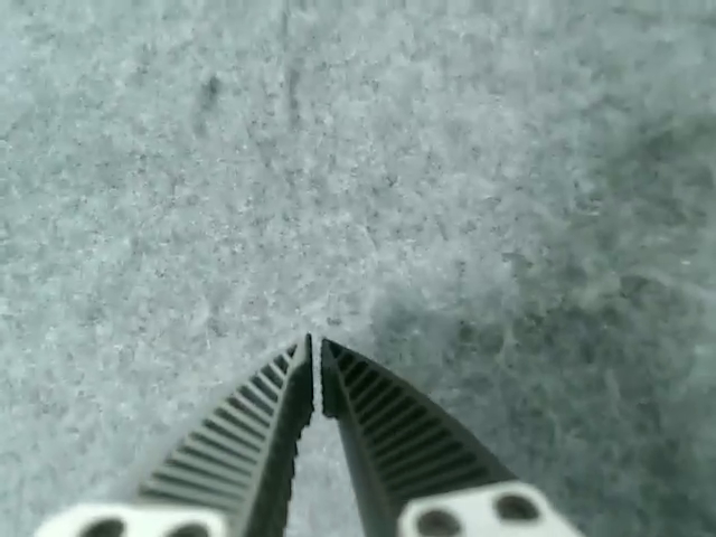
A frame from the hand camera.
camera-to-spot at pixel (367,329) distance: 15.4 cm
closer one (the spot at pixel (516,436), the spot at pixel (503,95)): the spot at pixel (516,436)
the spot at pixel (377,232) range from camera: 16.1 cm
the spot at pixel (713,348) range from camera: 13.3 cm
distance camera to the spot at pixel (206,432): 9.4 cm
